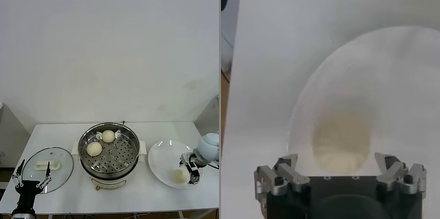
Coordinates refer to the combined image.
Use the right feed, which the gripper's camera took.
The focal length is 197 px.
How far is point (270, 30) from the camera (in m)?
0.258
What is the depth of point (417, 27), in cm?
24.5
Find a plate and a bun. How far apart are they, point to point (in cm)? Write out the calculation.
Plate: pixel (433, 89), depth ≈ 27.6 cm
Bun: pixel (339, 140), depth ≈ 26.8 cm
Difference across the image ≈ 15.0 cm
Depth difference = 27.6 - 26.8 = 0.8 cm
Straight-line distance = √(difference across the image² + depth difference²) = √(15.0² + 0.8²) = 15.0 cm
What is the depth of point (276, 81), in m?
0.264
